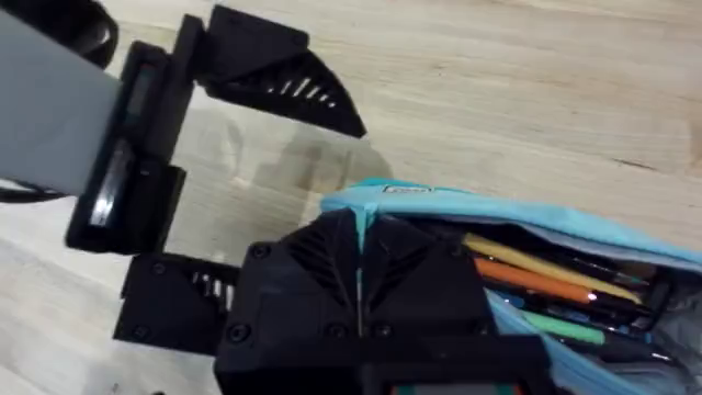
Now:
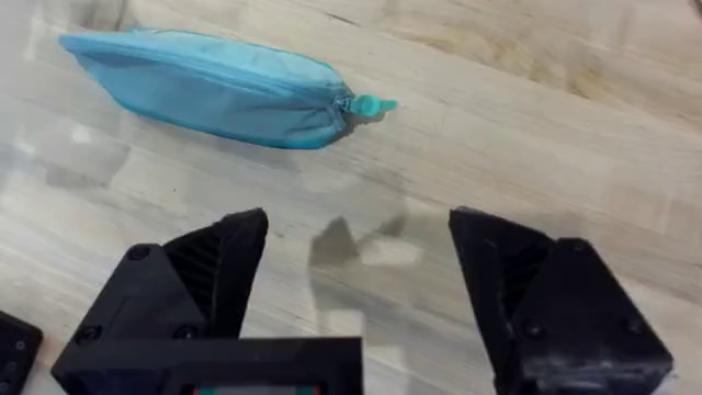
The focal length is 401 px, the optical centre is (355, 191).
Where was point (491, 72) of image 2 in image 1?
out of view
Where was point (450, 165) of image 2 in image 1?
out of view
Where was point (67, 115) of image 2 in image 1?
hidden
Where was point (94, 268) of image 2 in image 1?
out of view
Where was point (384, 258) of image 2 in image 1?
out of view
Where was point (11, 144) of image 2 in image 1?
hidden
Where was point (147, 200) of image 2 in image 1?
out of view
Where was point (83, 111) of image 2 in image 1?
hidden
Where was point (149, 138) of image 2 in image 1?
hidden
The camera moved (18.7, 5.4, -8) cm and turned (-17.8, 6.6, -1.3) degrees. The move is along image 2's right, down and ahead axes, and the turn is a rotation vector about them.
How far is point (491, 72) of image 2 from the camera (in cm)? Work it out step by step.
Match in image 1: out of view, so can't triangulate
Estimated depth ≈ 36.3 cm
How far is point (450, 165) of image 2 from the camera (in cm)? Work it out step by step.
Match in image 1: out of view, so can't triangulate
Estimated depth ≈ 36.0 cm
